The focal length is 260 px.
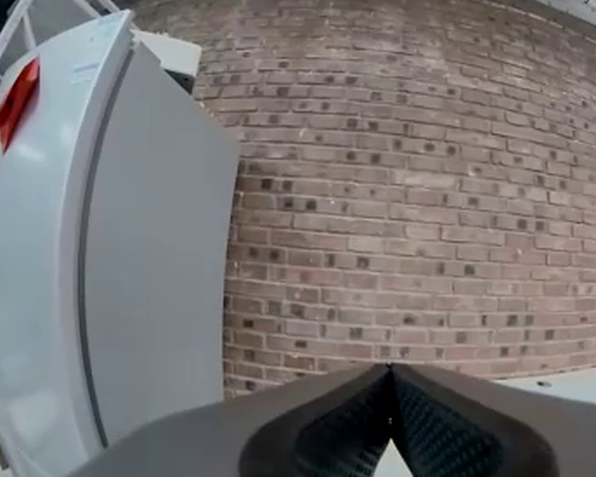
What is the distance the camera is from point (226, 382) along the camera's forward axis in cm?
92.8

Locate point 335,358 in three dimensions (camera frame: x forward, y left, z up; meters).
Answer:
(0.830, -0.106, -0.399)

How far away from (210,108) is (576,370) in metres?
1.810

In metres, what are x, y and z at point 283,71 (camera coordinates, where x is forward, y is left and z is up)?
(0.939, 0.090, 0.631)

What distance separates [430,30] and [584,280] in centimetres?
122.5

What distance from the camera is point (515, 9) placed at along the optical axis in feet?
2.336

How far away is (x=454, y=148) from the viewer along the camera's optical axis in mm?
762

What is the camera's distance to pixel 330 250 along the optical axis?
0.850 metres

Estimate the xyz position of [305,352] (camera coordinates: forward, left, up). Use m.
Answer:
(0.856, -0.011, -0.382)

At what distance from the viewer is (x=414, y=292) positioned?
0.773 m

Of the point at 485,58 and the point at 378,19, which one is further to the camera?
the point at 378,19

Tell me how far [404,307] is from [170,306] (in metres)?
0.660

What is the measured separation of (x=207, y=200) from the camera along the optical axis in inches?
28.76

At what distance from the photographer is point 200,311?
73.7cm

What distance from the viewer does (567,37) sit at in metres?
0.632

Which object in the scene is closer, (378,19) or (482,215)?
(482,215)

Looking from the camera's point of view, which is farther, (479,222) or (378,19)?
(378,19)

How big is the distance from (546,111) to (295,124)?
1.013 metres

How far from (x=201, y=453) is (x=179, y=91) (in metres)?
0.661

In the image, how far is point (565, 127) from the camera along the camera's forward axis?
640 millimetres

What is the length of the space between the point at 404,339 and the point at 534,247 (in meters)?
0.584
